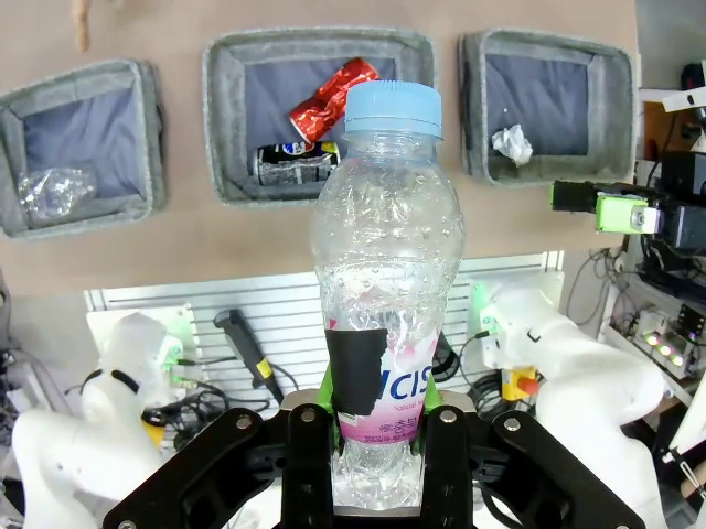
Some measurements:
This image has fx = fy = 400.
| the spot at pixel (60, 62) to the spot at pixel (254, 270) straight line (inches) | 18.3 |
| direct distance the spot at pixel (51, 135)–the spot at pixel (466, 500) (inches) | 26.5 |
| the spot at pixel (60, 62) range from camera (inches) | 16.8 |
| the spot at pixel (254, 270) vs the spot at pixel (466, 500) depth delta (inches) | 20.4 |
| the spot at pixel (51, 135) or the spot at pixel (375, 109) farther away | spot at pixel (51, 135) |
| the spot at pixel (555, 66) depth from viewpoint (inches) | 20.9 |
